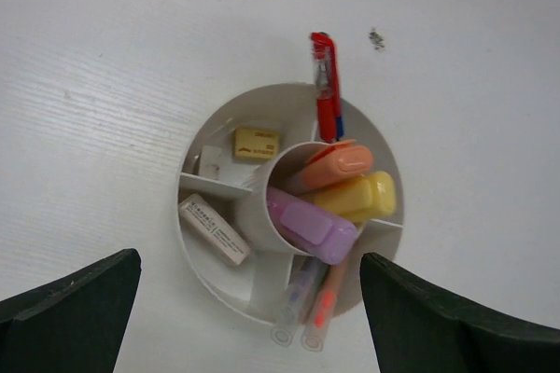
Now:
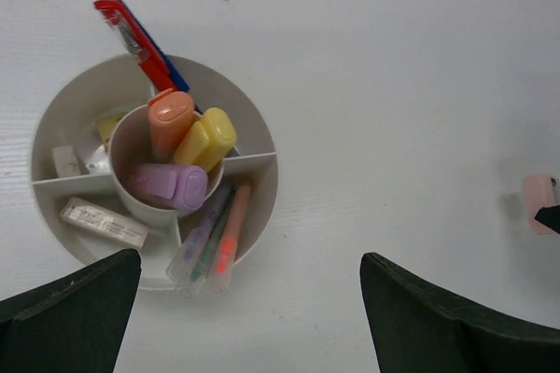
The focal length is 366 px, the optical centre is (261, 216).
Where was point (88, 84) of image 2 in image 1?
[254, 97]
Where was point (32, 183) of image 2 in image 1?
[179, 172]
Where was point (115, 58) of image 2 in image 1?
[294, 83]
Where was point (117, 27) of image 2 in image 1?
[319, 61]
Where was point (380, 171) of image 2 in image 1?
[465, 263]
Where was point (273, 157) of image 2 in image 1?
[398, 229]
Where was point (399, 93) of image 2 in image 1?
[507, 194]
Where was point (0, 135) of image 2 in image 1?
[138, 107]
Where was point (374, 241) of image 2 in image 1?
hidden
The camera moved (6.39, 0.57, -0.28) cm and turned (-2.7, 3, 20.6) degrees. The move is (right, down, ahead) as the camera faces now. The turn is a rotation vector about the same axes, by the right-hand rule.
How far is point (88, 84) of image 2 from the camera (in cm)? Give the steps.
Same point in image 1: (254, 97)
Lens distortion: small
Without the rotation = (254, 97) rotated by (2.7, -3, -20.6) degrees = (189, 91)
Shift in x = 189 - 88 = 101 px
Pixels from centre = 189 - 261 = -72 px
Depth = (focal length * move right - pixels from centre * move ahead) / shift = (366 * 6.39 - (-72) * (-0.28)) / 101 = (2338.74 - 20.16) / 101 = 2318.58 / 101 = 23.0 cm
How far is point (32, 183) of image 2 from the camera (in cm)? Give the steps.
Same point in image 1: (179, 172)
Lens distortion: small
Without the rotation = (179, 172) rotated by (2.7, -3, -20.6) degrees = (145, 190)
Shift in x = 145 - 32 = 113 px
Pixels from centre = 145 - 261 = -116 px
Depth = (focal length * move right - pixels from centre * move ahead) / shift = (366 * 6.39 - (-116) * (-0.28)) / 113 = (2338.74 - 32.48) / 113 = 2306.26 / 113 = 20.4 cm
